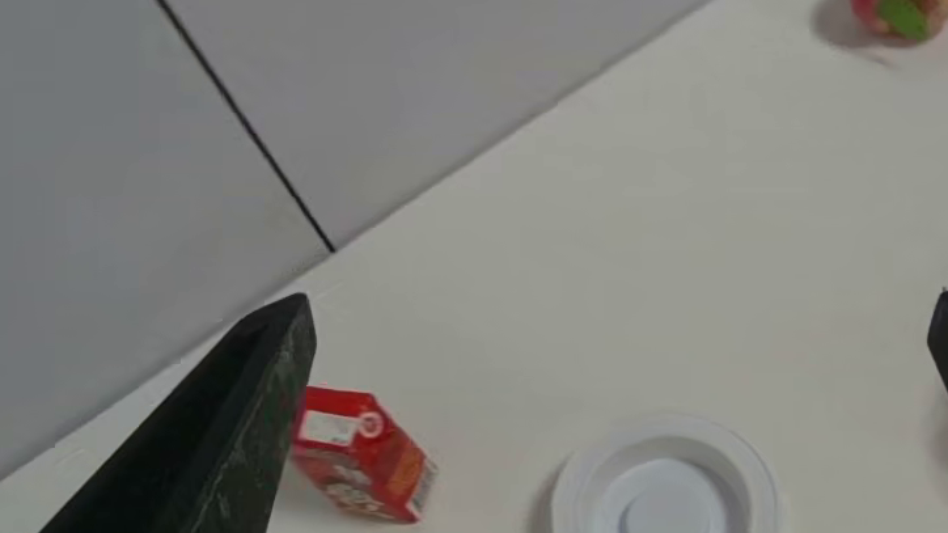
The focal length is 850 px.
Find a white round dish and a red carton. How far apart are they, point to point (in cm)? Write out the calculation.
White round dish: at (665, 494), depth ≈ 39.9 cm
Red carton: at (356, 455), depth ≈ 38.1 cm
Difference across the image ≈ 14.3 cm
Depth difference = 39.9 - 38.1 = 1.8 cm
Total distance = √(difference across the image² + depth difference²) = √(14.3² + 1.8²) = 14.4 cm
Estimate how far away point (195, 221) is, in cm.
49.8
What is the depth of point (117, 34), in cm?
40.9
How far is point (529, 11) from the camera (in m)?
0.539
